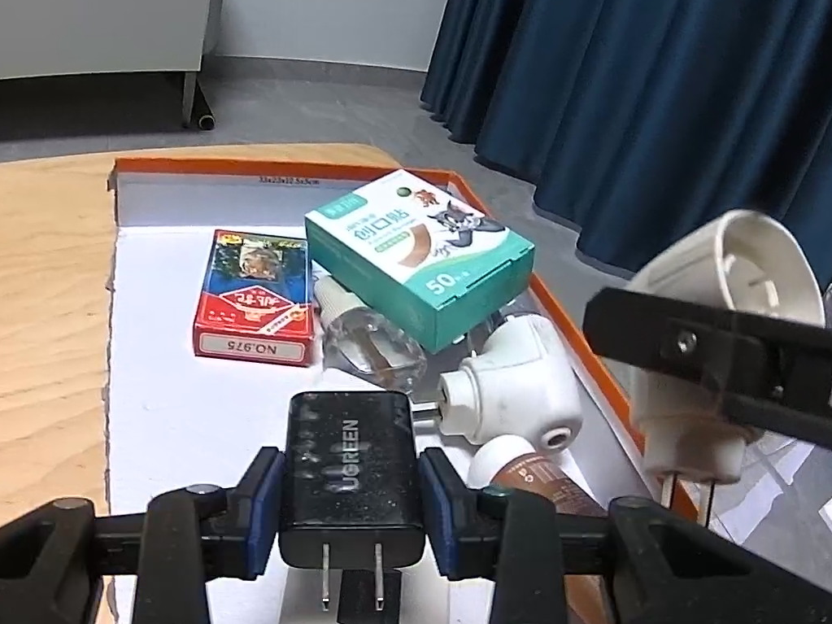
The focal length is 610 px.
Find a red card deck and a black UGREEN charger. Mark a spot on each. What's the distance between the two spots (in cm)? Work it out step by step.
Red card deck: pixel (258, 298), depth ≈ 30.9 cm
Black UGREEN charger: pixel (351, 469), depth ≈ 13.8 cm
Offset in the image plane ≈ 6.7 cm
Depth offset = 30.9 - 13.8 = 17.1 cm
Total distance = √(offset in the image plane² + depth offset²) = √(6.7² + 17.1²) = 18.4 cm
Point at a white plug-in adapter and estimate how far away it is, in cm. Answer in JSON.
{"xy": [518, 395], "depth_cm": 26.2}
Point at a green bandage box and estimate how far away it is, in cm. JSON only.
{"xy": [420, 257], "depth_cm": 28.5}
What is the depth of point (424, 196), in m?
0.32
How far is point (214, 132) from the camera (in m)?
1.34
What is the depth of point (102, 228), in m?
0.36
